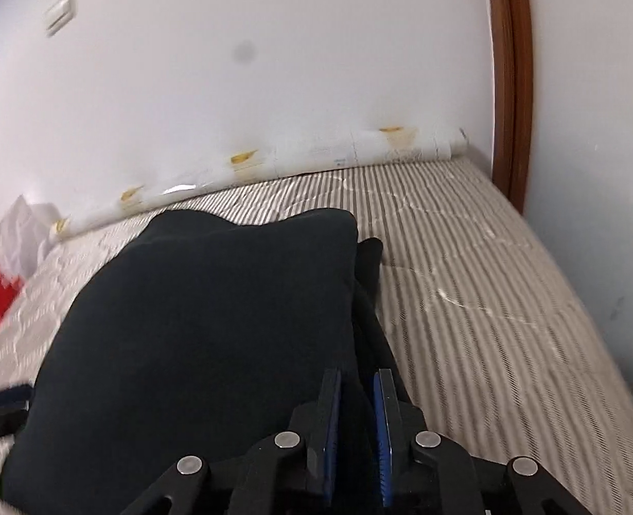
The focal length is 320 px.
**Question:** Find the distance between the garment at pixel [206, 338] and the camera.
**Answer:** approx. 16.1 cm

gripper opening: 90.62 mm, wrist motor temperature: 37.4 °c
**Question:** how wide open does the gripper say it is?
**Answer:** 90.62 mm

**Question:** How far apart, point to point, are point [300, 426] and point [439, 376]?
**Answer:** approx. 13.8 cm

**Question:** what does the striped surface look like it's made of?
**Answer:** it looks like quilted fabric, similar to a mattress cover.

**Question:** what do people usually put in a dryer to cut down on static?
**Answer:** dryer sheets

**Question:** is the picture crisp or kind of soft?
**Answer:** a bit soft and grainy

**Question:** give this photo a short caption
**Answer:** gripper over dark folded fabric

